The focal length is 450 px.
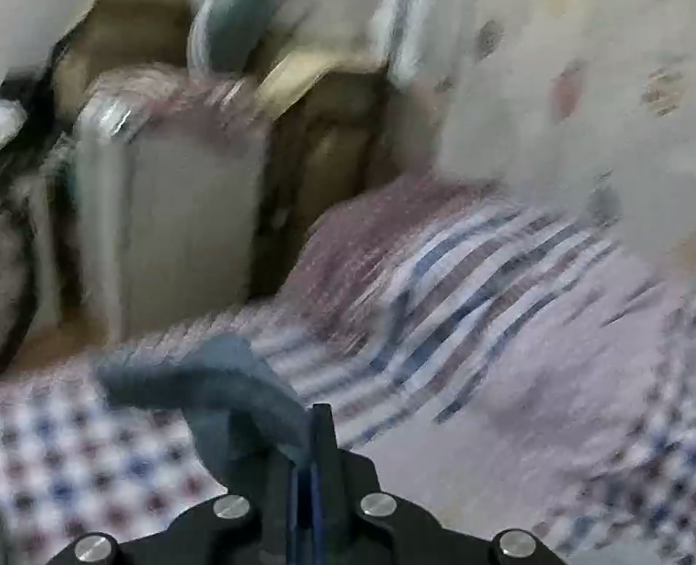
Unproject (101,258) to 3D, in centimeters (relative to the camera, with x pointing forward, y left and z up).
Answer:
(97.3, 59.4, 6.3)

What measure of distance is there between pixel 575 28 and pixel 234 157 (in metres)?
0.881

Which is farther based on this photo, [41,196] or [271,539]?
[41,196]

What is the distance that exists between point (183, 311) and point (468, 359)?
76.8 centimetres

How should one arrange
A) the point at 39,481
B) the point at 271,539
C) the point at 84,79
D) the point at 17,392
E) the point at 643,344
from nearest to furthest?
the point at 271,539 < the point at 39,481 < the point at 17,392 < the point at 643,344 < the point at 84,79

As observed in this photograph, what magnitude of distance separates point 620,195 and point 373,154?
65.1 centimetres

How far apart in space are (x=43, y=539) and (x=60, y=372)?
25.2 centimetres

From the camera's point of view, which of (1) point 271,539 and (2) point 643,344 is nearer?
(1) point 271,539

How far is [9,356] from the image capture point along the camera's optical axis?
1.133 metres

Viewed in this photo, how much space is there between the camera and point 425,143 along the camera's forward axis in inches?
47.25

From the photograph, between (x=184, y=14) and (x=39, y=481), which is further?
(x=184, y=14)

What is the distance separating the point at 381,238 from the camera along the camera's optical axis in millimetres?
763

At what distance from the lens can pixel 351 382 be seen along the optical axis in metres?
0.654

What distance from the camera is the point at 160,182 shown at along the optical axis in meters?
0.869

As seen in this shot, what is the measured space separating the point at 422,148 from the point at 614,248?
1.977 ft

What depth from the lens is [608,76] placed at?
0.836 metres

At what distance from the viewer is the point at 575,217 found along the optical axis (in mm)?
973

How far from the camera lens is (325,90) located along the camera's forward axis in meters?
1.037

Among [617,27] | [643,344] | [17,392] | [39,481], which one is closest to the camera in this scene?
[39,481]

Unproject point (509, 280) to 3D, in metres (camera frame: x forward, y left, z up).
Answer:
(0.676, -0.254, 0.005)

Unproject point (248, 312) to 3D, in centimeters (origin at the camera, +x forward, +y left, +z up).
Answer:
(74.2, 16.7, -5.0)

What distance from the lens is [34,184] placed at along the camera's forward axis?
1.060 m

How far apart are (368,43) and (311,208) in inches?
21.17
